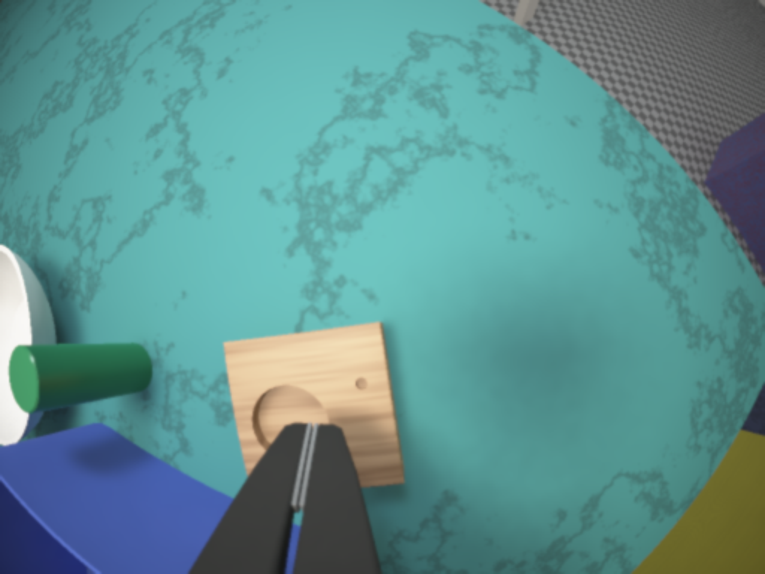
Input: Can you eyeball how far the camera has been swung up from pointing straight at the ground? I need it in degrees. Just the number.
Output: 7
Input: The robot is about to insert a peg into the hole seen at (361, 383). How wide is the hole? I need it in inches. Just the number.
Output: 0.2
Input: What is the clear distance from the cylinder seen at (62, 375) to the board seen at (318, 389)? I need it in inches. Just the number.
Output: 2.1
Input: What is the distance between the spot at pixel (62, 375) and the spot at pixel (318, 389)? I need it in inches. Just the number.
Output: 4.0
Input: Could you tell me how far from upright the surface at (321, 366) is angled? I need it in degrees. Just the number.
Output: 90
